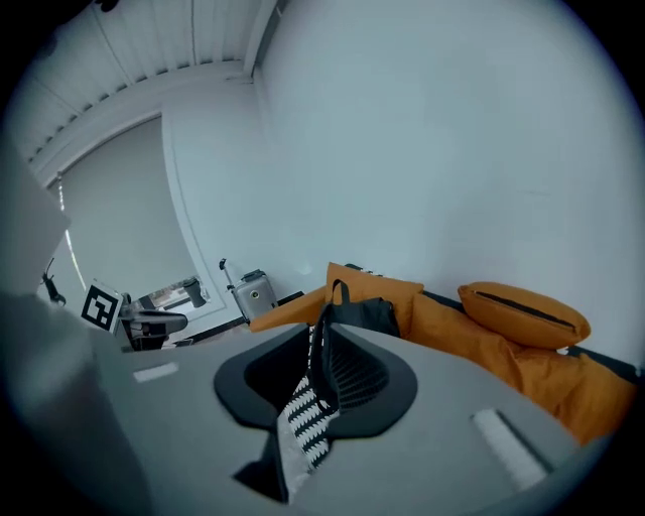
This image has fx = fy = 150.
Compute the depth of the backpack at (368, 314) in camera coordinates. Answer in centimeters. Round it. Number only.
43
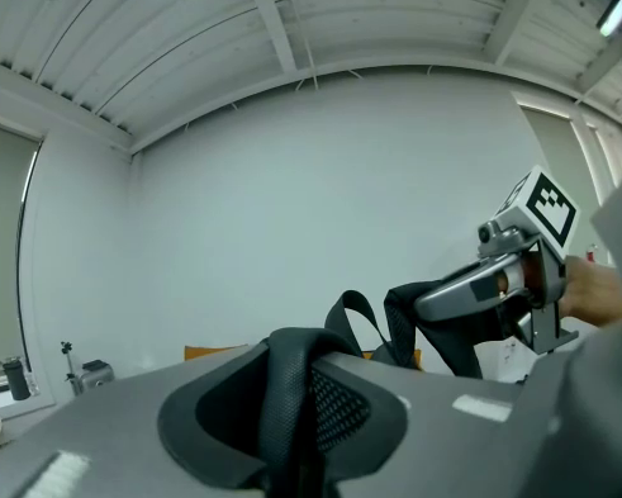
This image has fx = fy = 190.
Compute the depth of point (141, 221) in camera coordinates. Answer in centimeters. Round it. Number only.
152
